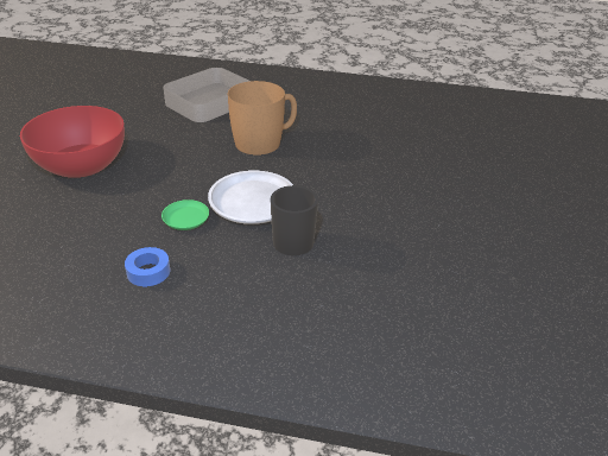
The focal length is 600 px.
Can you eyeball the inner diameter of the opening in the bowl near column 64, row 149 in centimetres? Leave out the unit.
15.2

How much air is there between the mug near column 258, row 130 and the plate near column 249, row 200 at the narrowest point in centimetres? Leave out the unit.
6.9

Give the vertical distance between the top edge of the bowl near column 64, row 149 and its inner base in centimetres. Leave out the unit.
5.8

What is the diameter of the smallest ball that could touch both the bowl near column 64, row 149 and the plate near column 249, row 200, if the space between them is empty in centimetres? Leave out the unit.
16.8

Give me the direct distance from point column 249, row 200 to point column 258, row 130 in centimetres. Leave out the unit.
14.1

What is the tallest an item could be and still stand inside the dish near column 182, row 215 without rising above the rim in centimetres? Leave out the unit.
0.8

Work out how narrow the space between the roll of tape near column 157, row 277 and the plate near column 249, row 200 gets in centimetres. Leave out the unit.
11.1

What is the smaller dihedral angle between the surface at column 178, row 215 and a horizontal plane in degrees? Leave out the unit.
1

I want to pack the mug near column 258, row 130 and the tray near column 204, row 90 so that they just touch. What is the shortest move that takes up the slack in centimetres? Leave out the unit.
8.0

